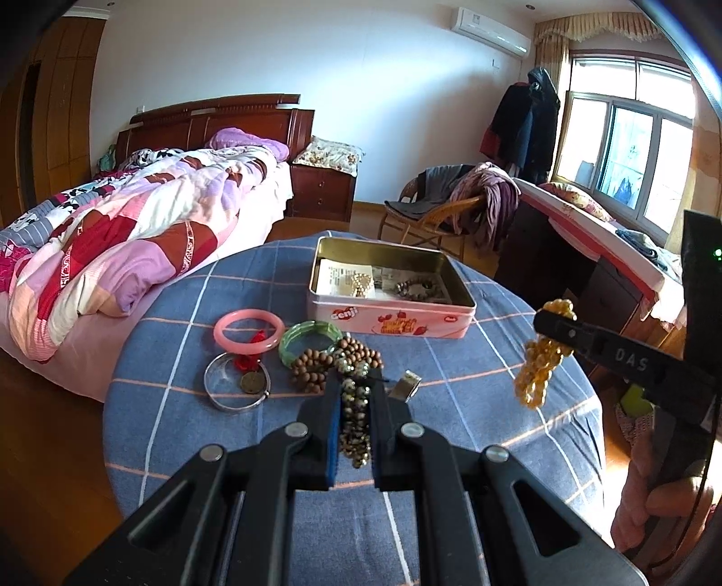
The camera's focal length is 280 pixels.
Say whether the tabletop at (x=474, y=361) sits closer to the lens than pixel (x=194, y=147) does. -> yes
Pixel (x=497, y=326) is how far from the camera? Give it in mm. Answer in a sentence. -> Pixel (x=497, y=326) lies at roughly 344 mm from the camera.
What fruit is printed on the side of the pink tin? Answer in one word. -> Strawberries
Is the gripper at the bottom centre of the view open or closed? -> Its jaws are closed together.
Depth-wise, which is further back, pixel (x=191, y=117) or pixel (x=196, y=227)? Answer in a sentence. -> Looking at pixel (x=191, y=117) and pixel (x=196, y=227), the one further back is pixel (x=191, y=117).
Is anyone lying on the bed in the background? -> No, nobody is visible there.
